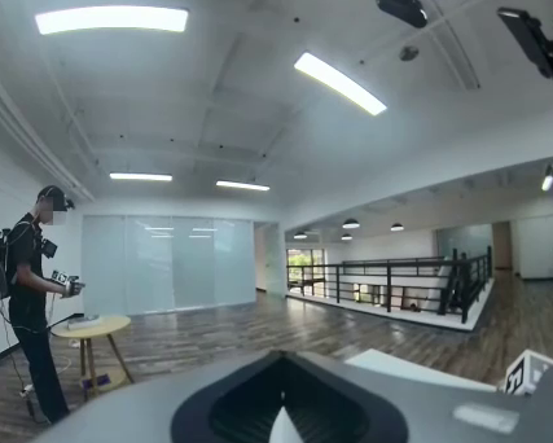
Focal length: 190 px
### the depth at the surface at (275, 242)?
5.26m

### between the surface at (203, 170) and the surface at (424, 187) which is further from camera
The surface at (203, 170)

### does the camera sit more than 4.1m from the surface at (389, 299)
No

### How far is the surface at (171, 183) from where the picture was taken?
4.13m

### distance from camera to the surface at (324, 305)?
3.88m

